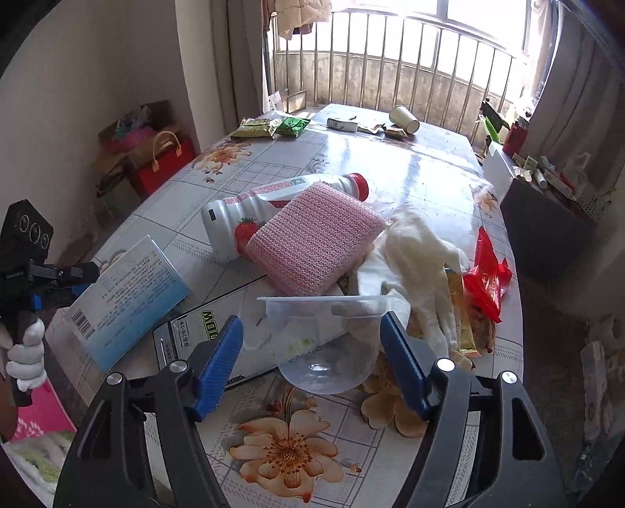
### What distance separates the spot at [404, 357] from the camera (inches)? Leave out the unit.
3.2

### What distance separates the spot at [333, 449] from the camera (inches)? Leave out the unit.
5.8

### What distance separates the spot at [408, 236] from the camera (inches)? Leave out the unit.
7.8

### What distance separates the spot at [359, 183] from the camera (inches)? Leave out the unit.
11.2

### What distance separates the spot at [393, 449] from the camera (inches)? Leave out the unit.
5.6

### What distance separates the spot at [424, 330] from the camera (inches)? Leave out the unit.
6.9

